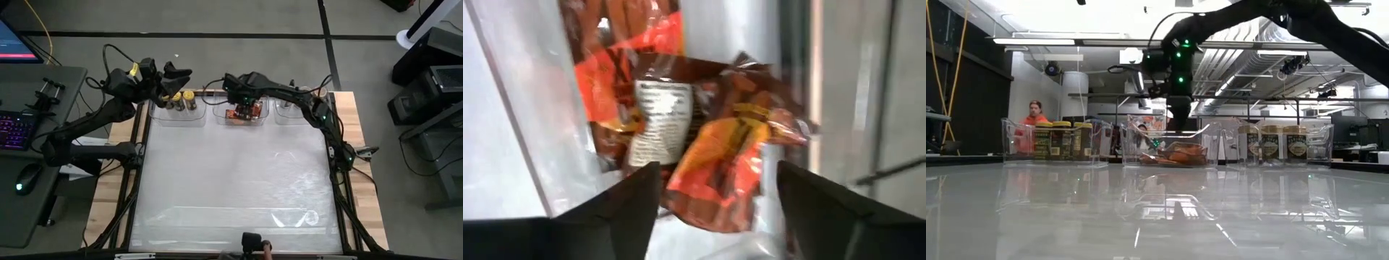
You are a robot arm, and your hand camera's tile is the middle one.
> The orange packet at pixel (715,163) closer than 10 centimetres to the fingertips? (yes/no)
Yes.
